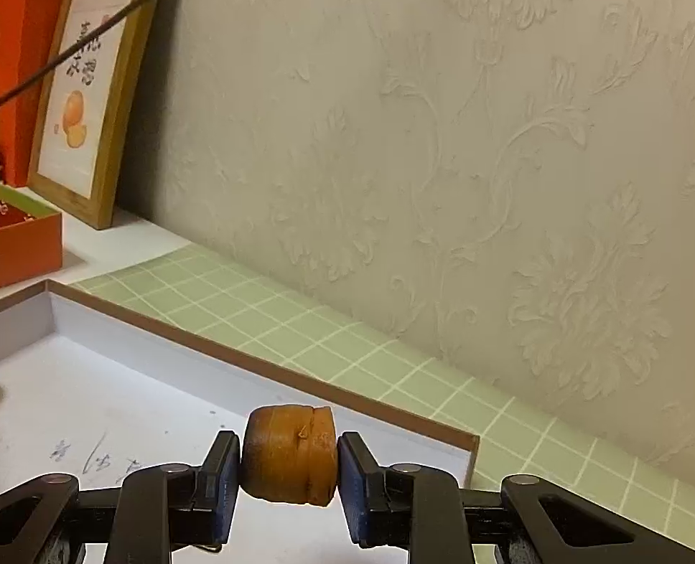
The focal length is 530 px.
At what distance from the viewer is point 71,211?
643 millimetres

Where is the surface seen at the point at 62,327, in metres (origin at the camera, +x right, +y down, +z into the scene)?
(-0.219, 0.033, 0.374)

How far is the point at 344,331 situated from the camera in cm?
45.8

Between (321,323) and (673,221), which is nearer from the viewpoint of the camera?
(673,221)

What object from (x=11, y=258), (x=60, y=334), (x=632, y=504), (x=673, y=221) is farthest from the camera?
(x=11, y=258)

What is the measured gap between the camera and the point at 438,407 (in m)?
0.382

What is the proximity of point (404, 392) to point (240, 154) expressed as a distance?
32.5 centimetres

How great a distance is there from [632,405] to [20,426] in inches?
17.45

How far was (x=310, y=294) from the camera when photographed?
55.1 cm

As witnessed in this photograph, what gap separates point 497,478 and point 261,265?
0.357 meters

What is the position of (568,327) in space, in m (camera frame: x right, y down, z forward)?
(0.178, 0.034, 0.405)

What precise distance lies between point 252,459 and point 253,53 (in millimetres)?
497

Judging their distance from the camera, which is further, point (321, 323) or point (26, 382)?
point (321, 323)

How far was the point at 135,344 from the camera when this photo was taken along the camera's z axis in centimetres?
35.0

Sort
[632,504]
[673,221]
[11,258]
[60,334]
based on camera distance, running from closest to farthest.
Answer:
[632,504] → [673,221] → [60,334] → [11,258]

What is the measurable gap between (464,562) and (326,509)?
8.92 inches

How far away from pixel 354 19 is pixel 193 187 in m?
0.288

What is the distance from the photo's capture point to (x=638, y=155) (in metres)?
0.345

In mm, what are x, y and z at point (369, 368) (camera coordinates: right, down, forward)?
(17, 66, 413)

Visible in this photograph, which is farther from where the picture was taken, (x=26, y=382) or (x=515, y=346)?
(x=515, y=346)

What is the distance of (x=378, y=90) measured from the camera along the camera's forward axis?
0.458 meters

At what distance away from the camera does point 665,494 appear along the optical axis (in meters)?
0.323

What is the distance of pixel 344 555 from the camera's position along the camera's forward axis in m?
0.247
